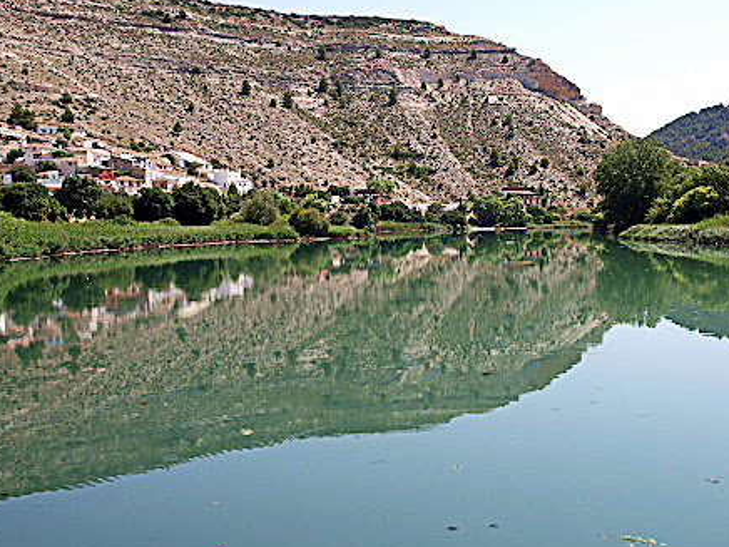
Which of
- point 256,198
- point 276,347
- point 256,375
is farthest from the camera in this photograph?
point 256,198

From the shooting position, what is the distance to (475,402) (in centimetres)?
1088

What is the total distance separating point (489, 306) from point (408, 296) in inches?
152

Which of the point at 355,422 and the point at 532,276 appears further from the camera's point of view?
the point at 532,276

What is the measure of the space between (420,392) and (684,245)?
44650 mm

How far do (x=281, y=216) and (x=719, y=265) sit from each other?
4305 centimetres

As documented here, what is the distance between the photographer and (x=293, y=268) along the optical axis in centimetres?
3868

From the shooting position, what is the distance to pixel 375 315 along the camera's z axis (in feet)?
68.4

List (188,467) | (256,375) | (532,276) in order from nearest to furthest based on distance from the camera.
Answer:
1. (188,467)
2. (256,375)
3. (532,276)

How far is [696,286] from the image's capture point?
25449 millimetres

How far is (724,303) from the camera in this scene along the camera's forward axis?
68.5 feet

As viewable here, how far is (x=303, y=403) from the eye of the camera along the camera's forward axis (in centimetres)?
1093

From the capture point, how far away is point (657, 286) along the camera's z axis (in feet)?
84.9

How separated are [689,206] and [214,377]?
169 ft

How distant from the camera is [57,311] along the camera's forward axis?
71.3 feet

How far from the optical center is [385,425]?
32.0ft

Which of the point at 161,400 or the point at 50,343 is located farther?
the point at 50,343

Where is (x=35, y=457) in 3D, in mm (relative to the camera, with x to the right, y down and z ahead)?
(-3747, 2106, 8978)

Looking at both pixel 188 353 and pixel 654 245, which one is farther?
pixel 654 245

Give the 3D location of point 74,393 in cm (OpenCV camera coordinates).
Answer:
(-442, 184, 1195)

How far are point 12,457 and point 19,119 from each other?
78.5 metres

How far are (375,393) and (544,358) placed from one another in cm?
412

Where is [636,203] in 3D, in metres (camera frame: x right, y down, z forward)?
(24.68, -6.38, 67.60)
